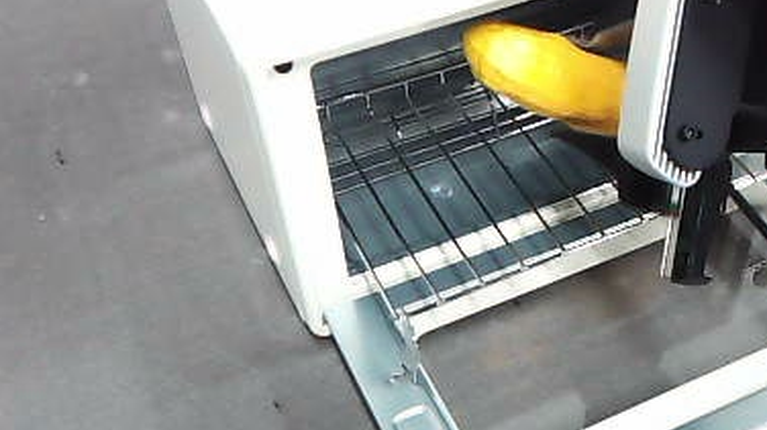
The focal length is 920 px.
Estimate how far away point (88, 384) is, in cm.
50.0
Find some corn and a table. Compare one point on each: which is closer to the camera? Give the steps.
Corn: at (545, 68), depth ≈ 37.1 cm
Table: at (62, 323), depth ≈ 52.6 cm
Comparison: 37.1 < 52.6
Answer: corn
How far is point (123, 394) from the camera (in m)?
0.496
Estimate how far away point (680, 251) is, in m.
0.359
